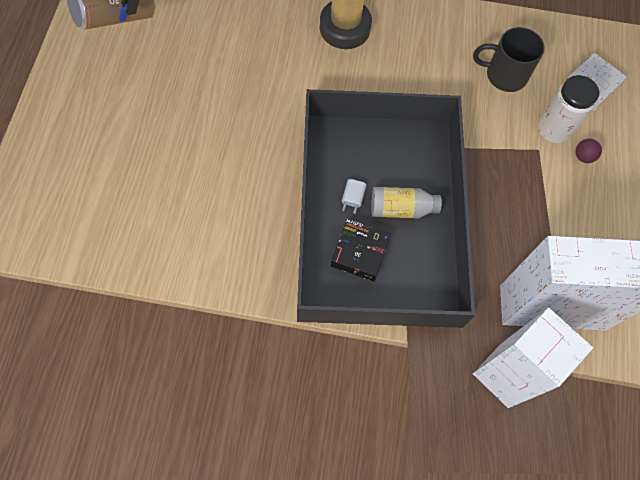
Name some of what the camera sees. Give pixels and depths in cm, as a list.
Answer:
- jar [568, 108]: 104.1 cm
- box [575, 283]: 80.9 cm

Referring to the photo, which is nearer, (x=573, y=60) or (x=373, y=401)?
(x=573, y=60)

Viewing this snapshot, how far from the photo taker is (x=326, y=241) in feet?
3.435

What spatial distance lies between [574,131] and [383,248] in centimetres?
40.4

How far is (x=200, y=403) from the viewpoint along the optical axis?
5.218 ft

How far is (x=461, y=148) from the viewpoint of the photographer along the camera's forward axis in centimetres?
103.8

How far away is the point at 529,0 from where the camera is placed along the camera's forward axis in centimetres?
210.5

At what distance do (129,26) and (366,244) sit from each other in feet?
2.037

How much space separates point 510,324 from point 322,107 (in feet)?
1.571

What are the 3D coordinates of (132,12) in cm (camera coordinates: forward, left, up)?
(96.0, 28.1, 34.1)

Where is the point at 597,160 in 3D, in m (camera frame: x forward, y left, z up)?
(1.125, -0.488, 0.140)

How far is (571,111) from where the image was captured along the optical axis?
1.041 meters

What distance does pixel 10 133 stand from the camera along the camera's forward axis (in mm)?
1107

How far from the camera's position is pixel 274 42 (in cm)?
119.7

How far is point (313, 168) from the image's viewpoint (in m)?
1.096

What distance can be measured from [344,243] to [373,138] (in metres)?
0.219

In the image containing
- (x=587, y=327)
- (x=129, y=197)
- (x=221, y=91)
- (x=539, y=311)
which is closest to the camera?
(x=539, y=311)

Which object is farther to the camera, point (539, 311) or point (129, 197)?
point (129, 197)
